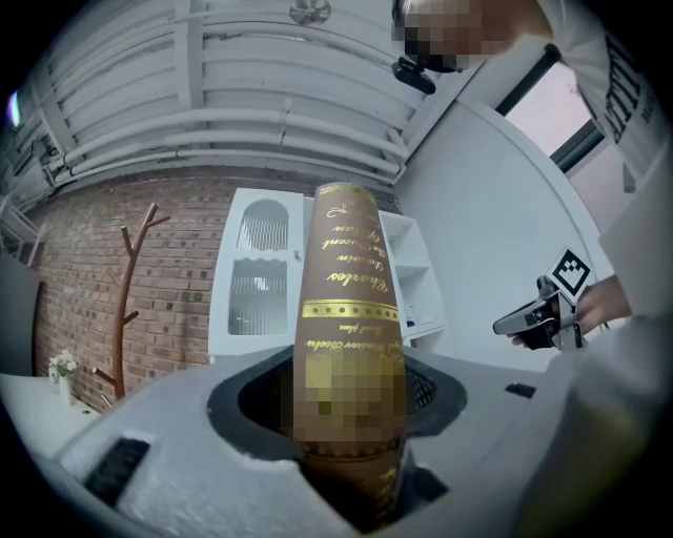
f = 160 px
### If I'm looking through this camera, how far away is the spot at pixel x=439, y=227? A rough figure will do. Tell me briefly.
Roughly 1.11m.

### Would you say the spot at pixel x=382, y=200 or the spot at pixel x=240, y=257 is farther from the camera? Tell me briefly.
The spot at pixel x=382, y=200 is the more distant one.

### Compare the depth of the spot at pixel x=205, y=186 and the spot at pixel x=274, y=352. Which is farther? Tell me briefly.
Farther: the spot at pixel x=205, y=186

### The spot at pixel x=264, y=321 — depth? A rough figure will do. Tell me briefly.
I'd estimate 0.44m.

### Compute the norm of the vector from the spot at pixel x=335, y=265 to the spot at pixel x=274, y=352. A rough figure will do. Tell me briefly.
That's roughly 0.06m.

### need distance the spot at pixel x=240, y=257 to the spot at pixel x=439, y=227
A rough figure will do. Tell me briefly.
About 1.33m.

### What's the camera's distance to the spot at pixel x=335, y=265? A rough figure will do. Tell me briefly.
About 0.09m from the camera.

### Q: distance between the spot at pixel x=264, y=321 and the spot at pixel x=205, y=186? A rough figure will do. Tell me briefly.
Close to 1.14m.

